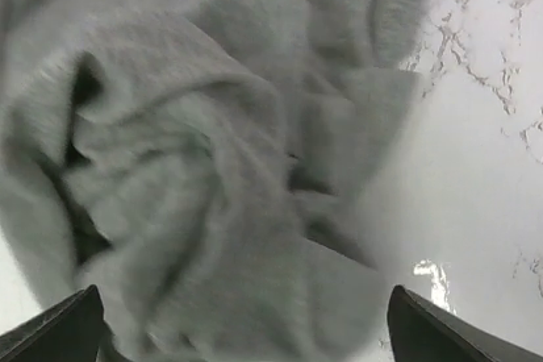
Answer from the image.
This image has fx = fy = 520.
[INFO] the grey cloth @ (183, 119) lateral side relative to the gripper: Left.
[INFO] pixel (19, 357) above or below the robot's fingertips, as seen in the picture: Below.
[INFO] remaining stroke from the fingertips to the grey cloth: 9.2cm.
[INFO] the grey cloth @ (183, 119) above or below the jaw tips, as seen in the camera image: Above.
